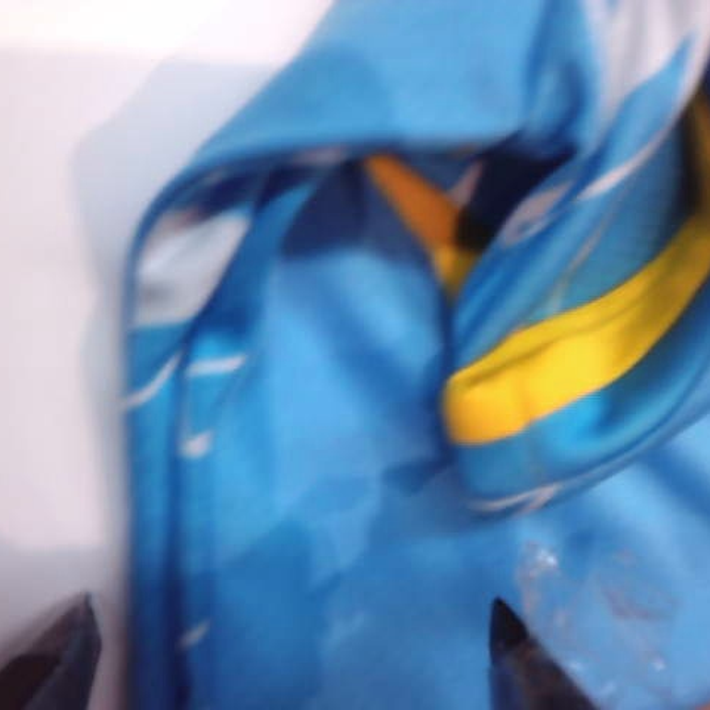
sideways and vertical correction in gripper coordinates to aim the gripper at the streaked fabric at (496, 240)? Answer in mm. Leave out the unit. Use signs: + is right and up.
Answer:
[33, 42]
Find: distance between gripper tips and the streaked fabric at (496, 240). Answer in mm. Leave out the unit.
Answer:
69
